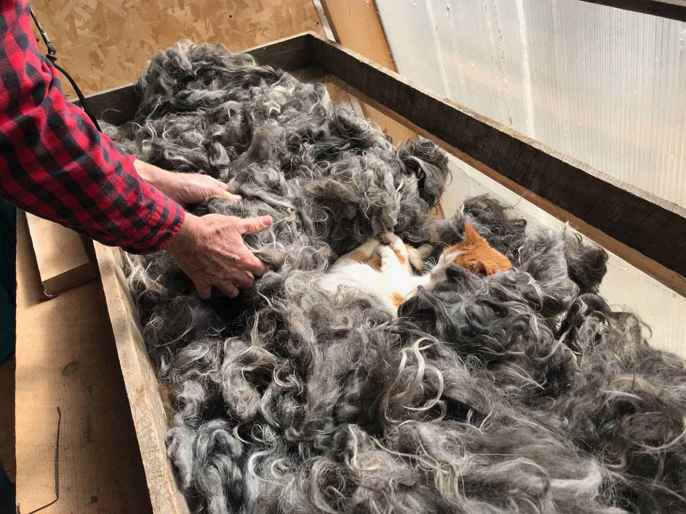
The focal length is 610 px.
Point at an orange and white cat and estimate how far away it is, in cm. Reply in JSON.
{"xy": [398, 270], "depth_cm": 90.5}
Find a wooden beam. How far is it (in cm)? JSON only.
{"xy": [60, 255], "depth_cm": 101.6}
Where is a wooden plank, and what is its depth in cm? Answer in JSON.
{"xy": [265, 55], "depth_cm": 141.6}
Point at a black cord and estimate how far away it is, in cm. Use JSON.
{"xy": [54, 59], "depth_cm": 95.8}
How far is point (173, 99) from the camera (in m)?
1.20
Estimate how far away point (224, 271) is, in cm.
83.6
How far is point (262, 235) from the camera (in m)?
0.89
